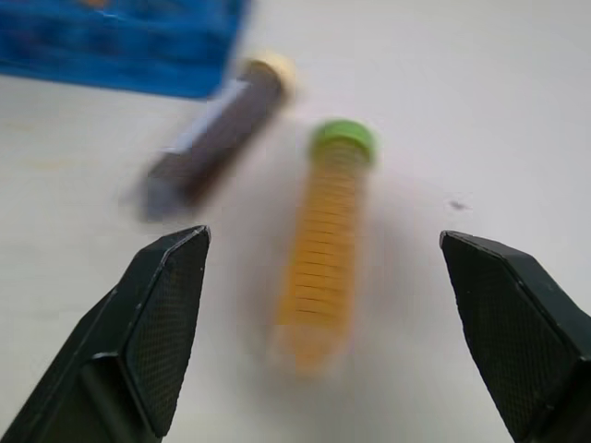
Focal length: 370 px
- Actual length of the brown tube at <187, 170>, please. (Unit: cm) Just the number.
= 11.8
- Please tell me the depth of the brown tube at <187, 170> as seen from the camera. (Unit: cm) Just the number.
= 16.7
- Edge to edge, how wide is the brown tube at <187, 170>? (Unit: cm) Just the number.
= 2.7
- Estimate the yellow tube at <312, 323>'s real width, not how big it looks in the image. (Unit: cm) Just the number.
= 2.5
- Let me check the distance from the brown tube at <187, 170> to the yellow tube at <312, 323>. (Unit: cm) Just the number.
= 8.9
